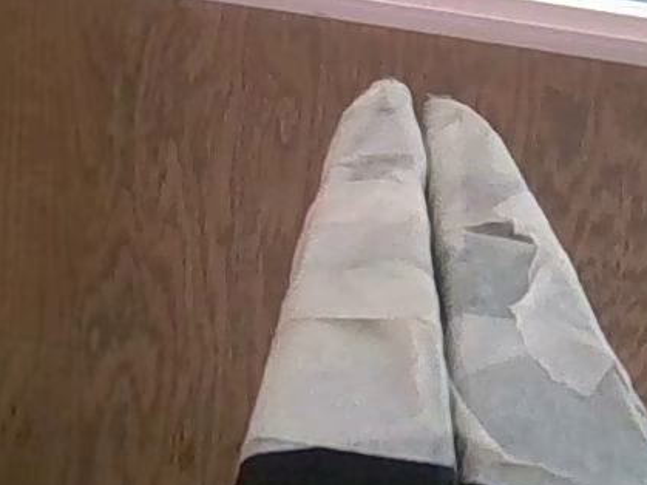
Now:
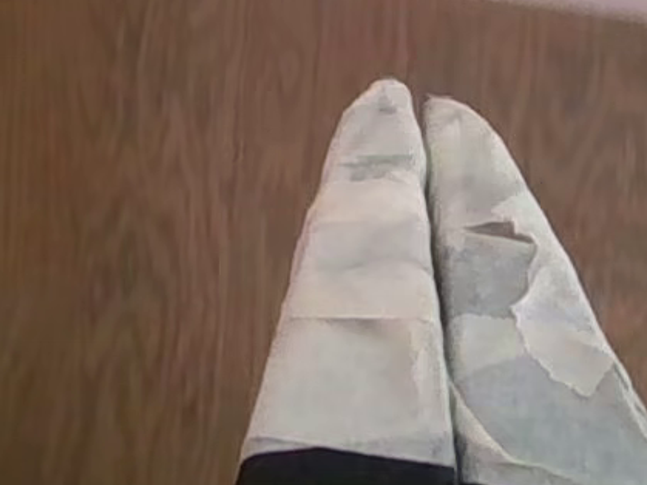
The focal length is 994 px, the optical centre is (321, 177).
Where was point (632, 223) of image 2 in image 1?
[628, 269]
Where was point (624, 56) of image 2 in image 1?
[620, 102]
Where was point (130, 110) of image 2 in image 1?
[127, 157]
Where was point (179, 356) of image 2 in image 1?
[177, 403]
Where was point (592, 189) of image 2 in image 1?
[588, 235]
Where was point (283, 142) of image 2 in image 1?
[280, 189]
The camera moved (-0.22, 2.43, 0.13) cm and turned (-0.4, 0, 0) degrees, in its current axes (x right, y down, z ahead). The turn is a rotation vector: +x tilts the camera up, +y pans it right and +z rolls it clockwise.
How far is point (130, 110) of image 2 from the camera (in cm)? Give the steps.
Match in image 1: (127, 157)
Lens distortion: small
Corrected for the turn = (127, 157) rotated by (0.4, 0, 0) degrees = (127, 150)
Disparity in y = 150 - 110 = 40 px
Pixels from centre = 150 - 177 = -27 px
Depth = (focal length × move down - pixels from centre × move ahead) / disparity = (994 × 2.43 - (-27) × 0.13) / 40 = (2415.42 - (-3.51)) / 40 = 2418.93 / 40 = 60.5 cm
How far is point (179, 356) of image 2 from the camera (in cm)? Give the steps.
Match in image 1: (177, 403)
Lens distortion: small
Corrected for the turn = (177, 403) rotated by (0.4, 0, 0) degrees = (177, 396)
Disparity in y = 396 - 356 = 40 px
Pixels from centre = 396 - 177 = 219 px
Depth = (focal length × move down - pixels from centre × move ahead) / disparity = (994 × 2.43 - 219 × 0.13) / 40 = (2415.42 - 28.47) / 40 = 2386.95 / 40 = 59.7 cm
